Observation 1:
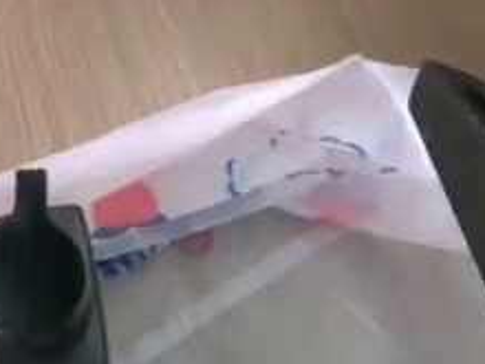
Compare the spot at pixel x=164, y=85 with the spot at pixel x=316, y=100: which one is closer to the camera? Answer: spot at pixel x=316, y=100
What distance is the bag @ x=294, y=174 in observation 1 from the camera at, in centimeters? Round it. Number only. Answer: 31
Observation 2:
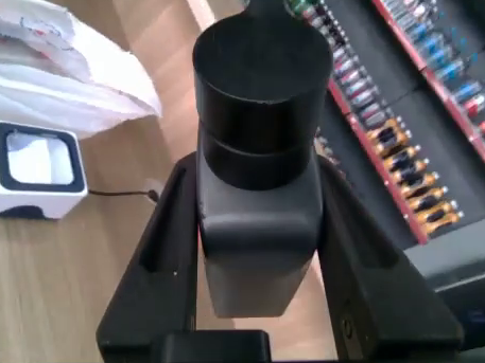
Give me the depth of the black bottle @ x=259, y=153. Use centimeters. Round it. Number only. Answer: 9
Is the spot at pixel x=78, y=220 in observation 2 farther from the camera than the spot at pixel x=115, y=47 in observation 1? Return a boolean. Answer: True
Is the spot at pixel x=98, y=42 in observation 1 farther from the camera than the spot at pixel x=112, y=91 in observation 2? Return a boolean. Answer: False
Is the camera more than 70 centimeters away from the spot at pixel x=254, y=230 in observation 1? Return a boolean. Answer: False
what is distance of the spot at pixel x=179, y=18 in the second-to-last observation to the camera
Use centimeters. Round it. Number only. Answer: 36
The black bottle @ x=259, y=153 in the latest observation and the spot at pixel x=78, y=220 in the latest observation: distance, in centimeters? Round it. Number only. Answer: 41
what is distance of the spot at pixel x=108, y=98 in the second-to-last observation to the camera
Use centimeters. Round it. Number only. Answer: 34
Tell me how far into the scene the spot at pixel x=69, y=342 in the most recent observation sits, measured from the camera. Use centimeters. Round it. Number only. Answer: 36
